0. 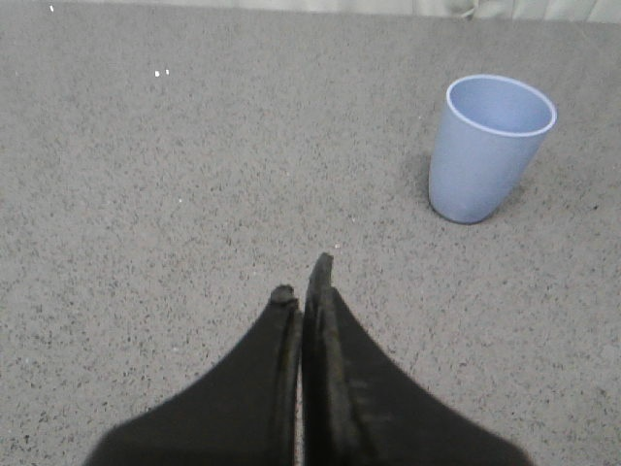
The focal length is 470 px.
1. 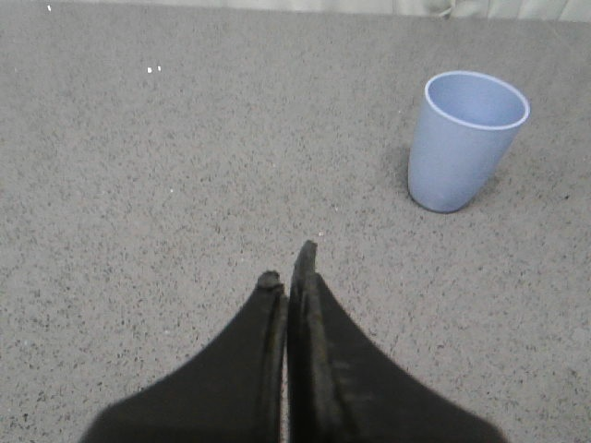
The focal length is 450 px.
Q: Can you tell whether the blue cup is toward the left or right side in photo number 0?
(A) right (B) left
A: A
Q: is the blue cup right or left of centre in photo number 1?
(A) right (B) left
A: A
